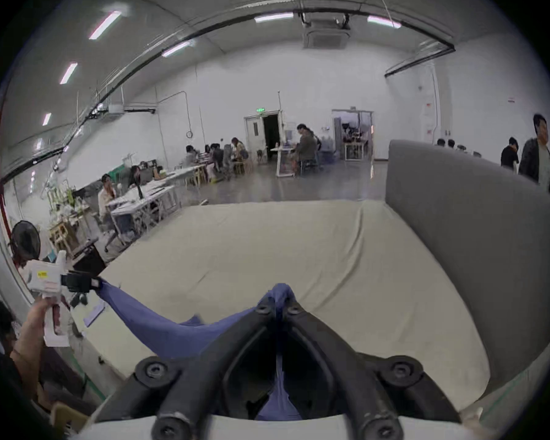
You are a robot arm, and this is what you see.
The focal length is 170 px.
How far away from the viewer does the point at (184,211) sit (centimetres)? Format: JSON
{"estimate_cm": 156.1}
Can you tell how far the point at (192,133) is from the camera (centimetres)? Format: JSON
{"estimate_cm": 677.3}
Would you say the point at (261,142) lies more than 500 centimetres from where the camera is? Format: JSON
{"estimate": true}
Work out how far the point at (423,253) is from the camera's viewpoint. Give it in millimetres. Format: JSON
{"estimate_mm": 646}
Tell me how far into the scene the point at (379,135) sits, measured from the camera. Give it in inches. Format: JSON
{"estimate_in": 223.1}
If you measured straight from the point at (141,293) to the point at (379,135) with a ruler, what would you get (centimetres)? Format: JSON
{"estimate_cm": 793.8}
